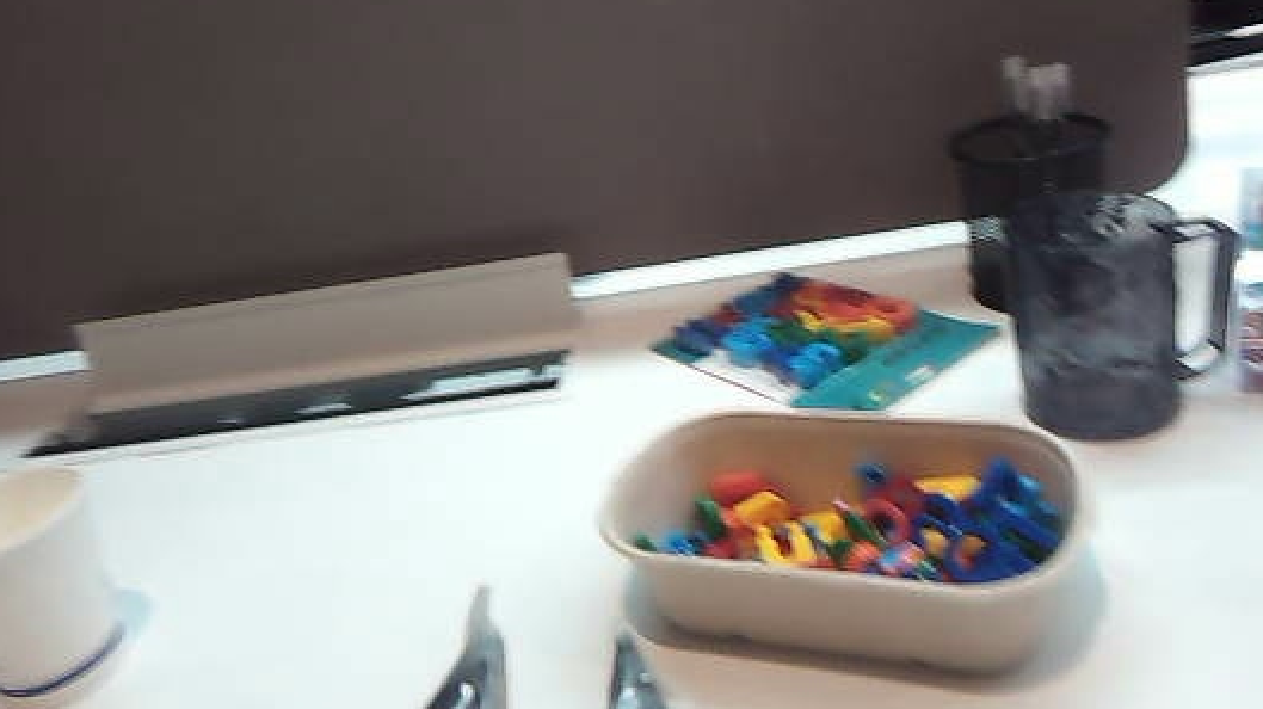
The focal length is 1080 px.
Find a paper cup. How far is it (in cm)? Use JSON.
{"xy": [3, 555], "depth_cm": 43.8}
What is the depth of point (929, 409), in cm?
56.4
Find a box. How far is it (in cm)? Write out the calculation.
Position in the image: (846, 614)
Opposite edges: (603, 509), (1083, 557)
Span in the image = sqrt((1083 - 603)^2 + (557 - 509)^2) = 482 px
Actual span ≈ 18.4 cm
Depth = focal length * actual span / span in the image = 1080 * 18.4 / 482 = 41.2 cm
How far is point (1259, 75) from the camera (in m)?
0.983
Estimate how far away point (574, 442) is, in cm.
60.3
